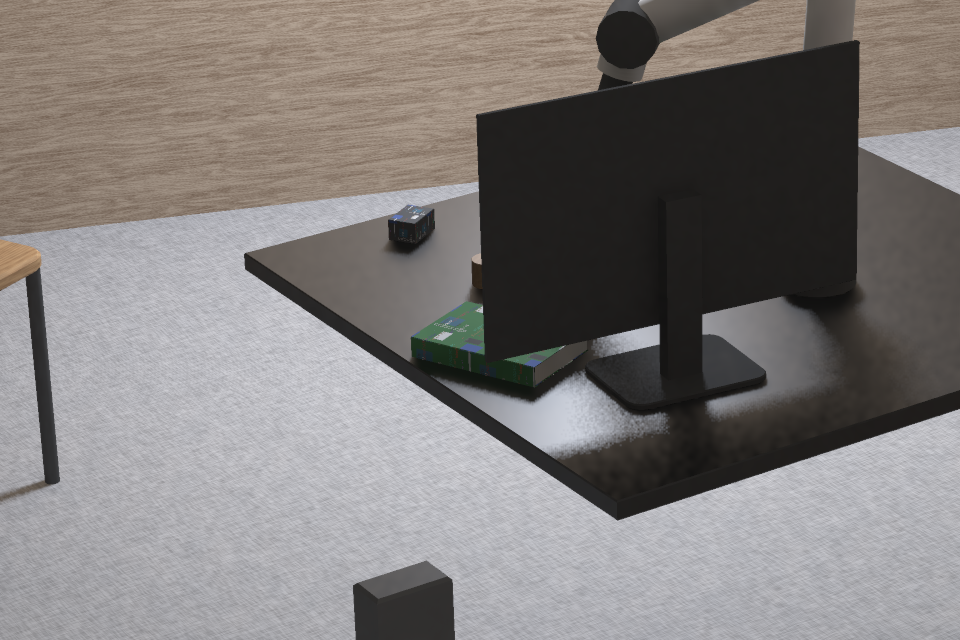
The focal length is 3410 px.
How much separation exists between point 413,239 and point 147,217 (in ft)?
7.49

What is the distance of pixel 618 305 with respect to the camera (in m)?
4.73

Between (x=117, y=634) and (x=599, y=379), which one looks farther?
(x=117, y=634)

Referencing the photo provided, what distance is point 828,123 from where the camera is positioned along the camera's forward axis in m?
4.77

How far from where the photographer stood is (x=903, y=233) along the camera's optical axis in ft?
17.26

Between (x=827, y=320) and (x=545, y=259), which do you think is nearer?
(x=545, y=259)

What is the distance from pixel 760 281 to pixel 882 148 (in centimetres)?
296.3

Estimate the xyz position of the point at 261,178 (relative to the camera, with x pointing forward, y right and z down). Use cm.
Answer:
(749.6, -48.1, -31.1)

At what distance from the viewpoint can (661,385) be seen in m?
4.77

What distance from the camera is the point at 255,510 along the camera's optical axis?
6190 mm

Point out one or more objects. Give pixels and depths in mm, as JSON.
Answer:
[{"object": "box", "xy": [411, 224], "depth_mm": 5273}]

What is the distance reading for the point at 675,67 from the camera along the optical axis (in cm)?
761.0

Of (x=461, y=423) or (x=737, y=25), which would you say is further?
(x=737, y=25)

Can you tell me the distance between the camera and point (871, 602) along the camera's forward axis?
580.3 cm

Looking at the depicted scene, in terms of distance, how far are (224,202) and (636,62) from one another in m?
2.63

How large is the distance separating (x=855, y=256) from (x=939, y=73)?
2.97 m

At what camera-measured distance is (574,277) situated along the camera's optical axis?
15.365ft

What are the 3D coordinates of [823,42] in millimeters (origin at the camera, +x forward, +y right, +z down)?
(4901, 494, -399)
